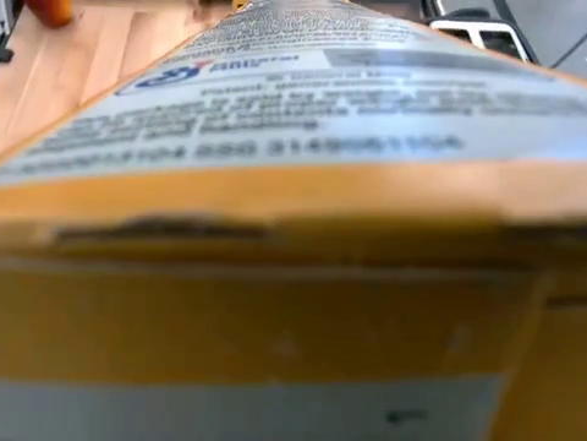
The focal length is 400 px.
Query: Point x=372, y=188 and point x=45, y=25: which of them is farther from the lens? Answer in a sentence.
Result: It would be point x=45, y=25.
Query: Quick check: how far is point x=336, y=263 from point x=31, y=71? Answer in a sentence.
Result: It comes to 728 mm.
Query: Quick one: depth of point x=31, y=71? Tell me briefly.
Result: Depth: 590 mm.
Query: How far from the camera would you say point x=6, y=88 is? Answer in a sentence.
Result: I'd say 568 mm.
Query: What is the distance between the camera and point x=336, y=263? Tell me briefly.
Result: About 46 mm.
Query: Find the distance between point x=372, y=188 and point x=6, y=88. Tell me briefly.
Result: approx 713 mm
